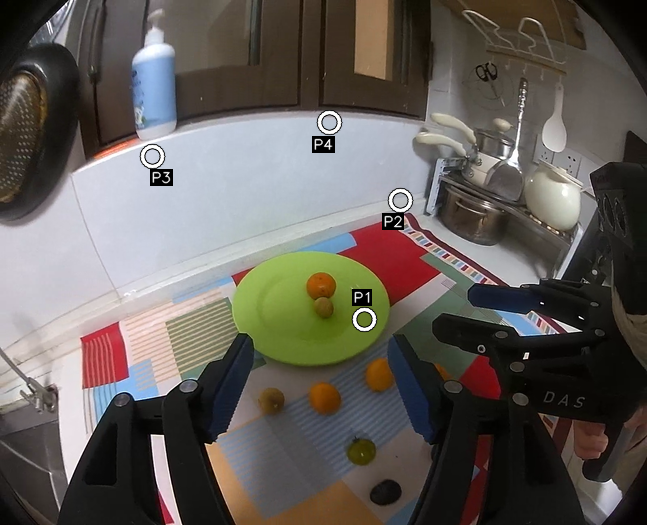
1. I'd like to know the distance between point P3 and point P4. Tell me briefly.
Around 10.7in, point to point.
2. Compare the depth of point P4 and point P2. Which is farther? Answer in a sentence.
Point P2 sits farther back.
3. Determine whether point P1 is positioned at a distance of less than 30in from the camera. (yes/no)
Yes.
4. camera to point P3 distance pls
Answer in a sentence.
The camera is 9.0in from point P3.
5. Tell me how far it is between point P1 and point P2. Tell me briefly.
Close to 14.3in.
